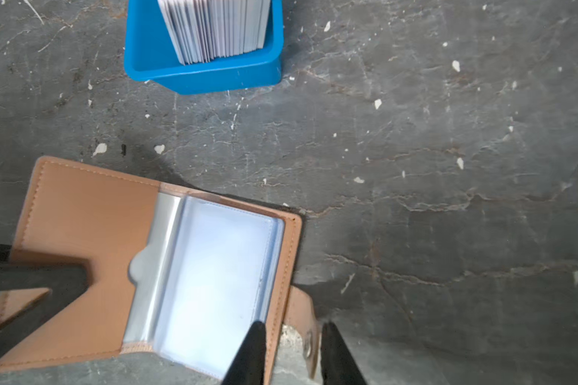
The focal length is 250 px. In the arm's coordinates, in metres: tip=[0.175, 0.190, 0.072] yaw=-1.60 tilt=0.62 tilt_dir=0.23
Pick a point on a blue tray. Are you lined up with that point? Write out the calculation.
Blue tray: pixel (203, 73)
Where the gripper would land if it went straight down: (316, 292)
Error right in the picture ≈ -0.064 m
Error up in the picture ≈ 0.122 m
Picture right, in the arm's axes = (cos(yaw), sin(yaw)) = (cos(-1.60), sin(-1.60)) = (-0.029, -1.000)
Picture up, in the arm's axes = (-sin(yaw), cos(yaw)) = (1.000, -0.029)
Move = error right * picture right + error up * picture up = -0.064 * (-0.029, -1.000) + 0.122 * (1.000, -0.029) = (0.124, 0.060) m
New position = tip + move = (0.175, 0.190) + (0.124, 0.060) = (0.299, 0.250) m
Distance to move = sqrt(0.124^2 + 0.060^2) = 0.138 m
Lined up (within 0.02 m)? 0.138 >= 0.02, so no
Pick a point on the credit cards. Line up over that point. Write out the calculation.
Credit cards: pixel (218, 15)
Where the gripper would land if it went straight down: (316, 292)
Error right in the picture ≈ -0.050 m
Error up in the picture ≈ 0.149 m
Picture right, in the arm's axes = (cos(yaw), sin(yaw)) = (cos(-1.60), sin(-1.60)) = (-0.029, -1.000)
Picture up, in the arm's axes = (-sin(yaw), cos(yaw)) = (1.000, -0.029)
Move = error right * picture right + error up * picture up = -0.050 * (-0.029, -1.000) + 0.149 * (1.000, -0.029) = (0.150, 0.046) m
New position = tip + move = (0.175, 0.190) + (0.150, 0.046) = (0.325, 0.236) m
Distance to move = sqrt(0.150^2 + 0.046^2) = 0.157 m
Lined up before moving (within 0.02 m)? 0.157 >= 0.02, so no
